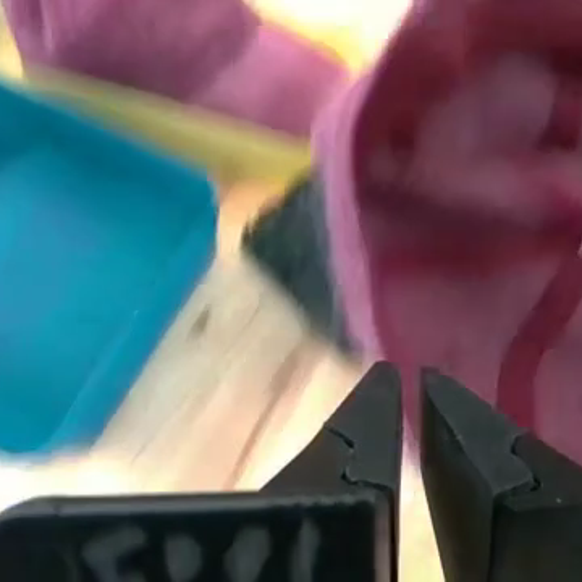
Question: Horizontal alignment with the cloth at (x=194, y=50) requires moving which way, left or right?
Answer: Left

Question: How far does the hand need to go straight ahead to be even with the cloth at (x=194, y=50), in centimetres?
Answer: 28.0 cm

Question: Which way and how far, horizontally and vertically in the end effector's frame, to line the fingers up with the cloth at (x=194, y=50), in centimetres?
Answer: 12.4 cm left, 9.0 cm up

